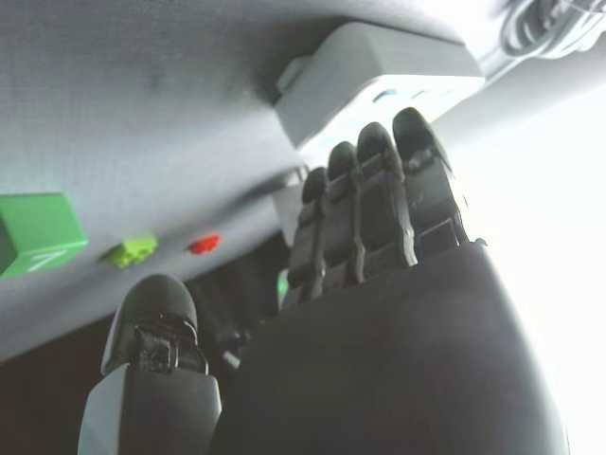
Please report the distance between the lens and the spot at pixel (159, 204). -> The depth is 0.239 meters.
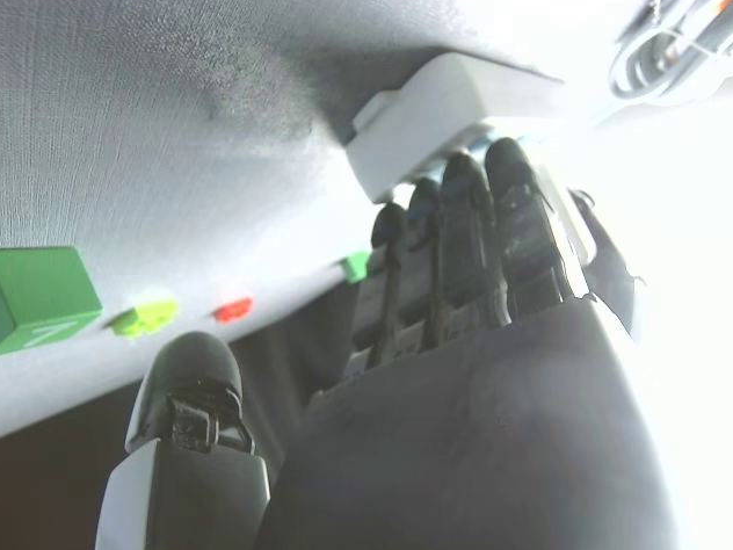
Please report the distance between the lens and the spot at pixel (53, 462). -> The depth is 0.543 meters.
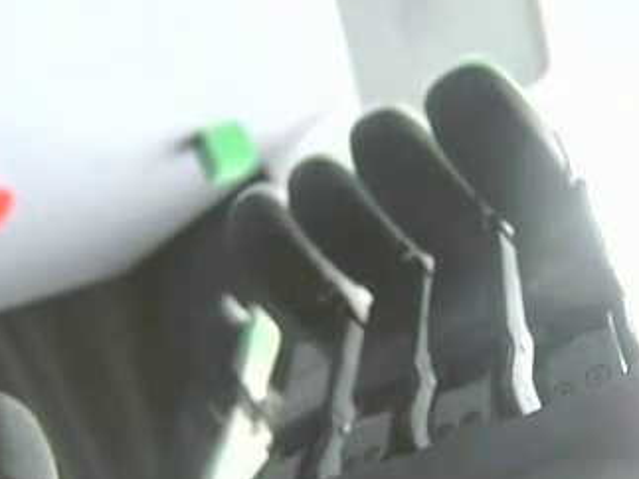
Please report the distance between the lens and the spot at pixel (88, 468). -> The depth is 0.758 meters.
